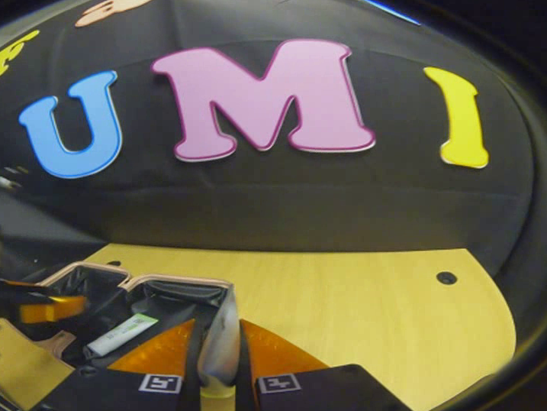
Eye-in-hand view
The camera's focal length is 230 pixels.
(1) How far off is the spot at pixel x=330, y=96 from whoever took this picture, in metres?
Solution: Estimated at 0.342 metres.
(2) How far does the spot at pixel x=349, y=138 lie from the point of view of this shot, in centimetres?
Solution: Its depth is about 38.2 centimetres.
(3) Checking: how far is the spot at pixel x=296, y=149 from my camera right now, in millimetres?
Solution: That's 402 millimetres.
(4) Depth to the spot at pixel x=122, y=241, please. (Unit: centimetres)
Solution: It's roughly 56.6 centimetres from the lens.
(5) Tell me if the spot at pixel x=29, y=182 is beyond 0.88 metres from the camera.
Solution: No
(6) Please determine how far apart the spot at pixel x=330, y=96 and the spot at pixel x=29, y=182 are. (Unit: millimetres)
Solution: They're about 769 millimetres apart.
